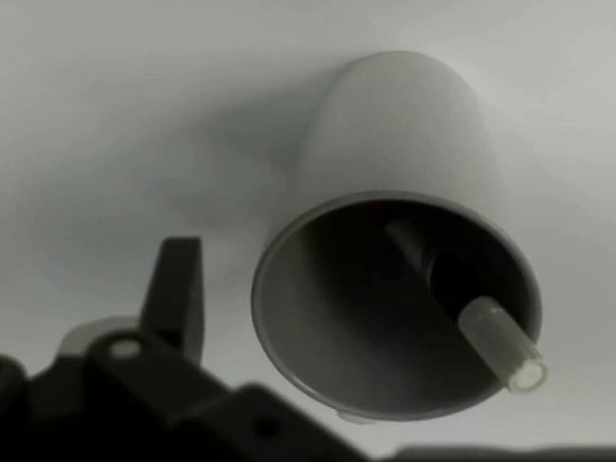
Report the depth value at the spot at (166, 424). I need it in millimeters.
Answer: The spot at (166, 424) sits about 96 millimeters away.
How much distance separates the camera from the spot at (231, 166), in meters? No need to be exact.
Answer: Its depth is about 0.38 meters.
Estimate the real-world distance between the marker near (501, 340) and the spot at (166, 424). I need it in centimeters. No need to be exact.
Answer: Approximately 17 centimeters.
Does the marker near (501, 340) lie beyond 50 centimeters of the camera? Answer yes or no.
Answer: No
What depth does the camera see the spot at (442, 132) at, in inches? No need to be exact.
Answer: Roughly 11 inches.
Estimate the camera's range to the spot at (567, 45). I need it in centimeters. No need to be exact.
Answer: Maybe 34 centimeters.
